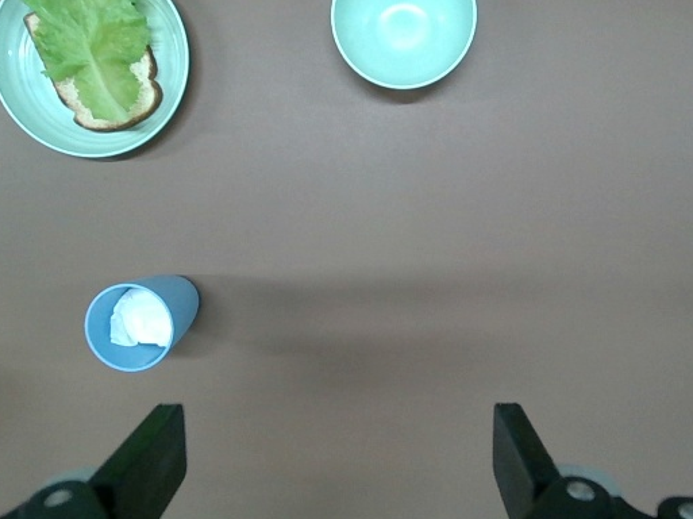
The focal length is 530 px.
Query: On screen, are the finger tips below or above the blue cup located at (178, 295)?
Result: below
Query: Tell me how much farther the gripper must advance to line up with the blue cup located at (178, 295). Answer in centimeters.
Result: 34.0 cm
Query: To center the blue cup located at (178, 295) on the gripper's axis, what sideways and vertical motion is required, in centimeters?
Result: 18.0 cm to the left / 4.4 cm down
